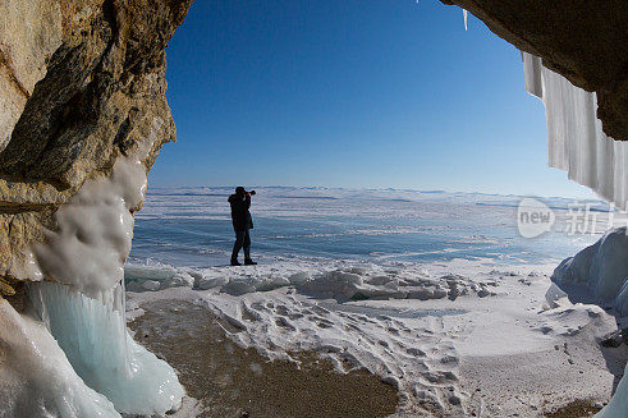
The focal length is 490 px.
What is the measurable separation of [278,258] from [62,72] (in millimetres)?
10366

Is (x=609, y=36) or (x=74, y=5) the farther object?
(x=74, y=5)

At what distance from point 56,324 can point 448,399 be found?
11.1ft

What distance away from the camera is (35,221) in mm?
3377

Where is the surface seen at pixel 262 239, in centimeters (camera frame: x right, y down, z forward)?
(-194, 116, 1795)

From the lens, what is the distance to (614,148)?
384 centimetres

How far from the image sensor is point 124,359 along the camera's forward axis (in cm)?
421

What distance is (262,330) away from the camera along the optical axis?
5973 millimetres

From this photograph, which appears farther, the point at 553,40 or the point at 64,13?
the point at 64,13

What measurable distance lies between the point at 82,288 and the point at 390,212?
111 ft

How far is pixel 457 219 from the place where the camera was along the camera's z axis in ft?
106

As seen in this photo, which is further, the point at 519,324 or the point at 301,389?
the point at 519,324

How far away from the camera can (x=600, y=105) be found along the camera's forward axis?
235 centimetres

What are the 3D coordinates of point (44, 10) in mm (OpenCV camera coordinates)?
(-1334, -974, 2348)

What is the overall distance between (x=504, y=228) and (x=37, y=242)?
86.9 feet

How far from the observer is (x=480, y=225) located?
28.5 metres

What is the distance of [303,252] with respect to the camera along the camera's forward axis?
49.0ft

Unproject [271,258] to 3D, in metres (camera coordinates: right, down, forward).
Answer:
(-1.15, 1.35, 12.92)

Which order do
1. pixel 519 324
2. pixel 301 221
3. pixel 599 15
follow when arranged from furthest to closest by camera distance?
pixel 301 221, pixel 519 324, pixel 599 15

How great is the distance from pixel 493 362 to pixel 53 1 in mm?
4949

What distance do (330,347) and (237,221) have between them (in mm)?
4970

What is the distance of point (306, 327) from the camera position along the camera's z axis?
6.10 m

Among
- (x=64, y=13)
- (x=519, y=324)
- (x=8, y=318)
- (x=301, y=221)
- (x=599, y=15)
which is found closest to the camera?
(x=599, y=15)
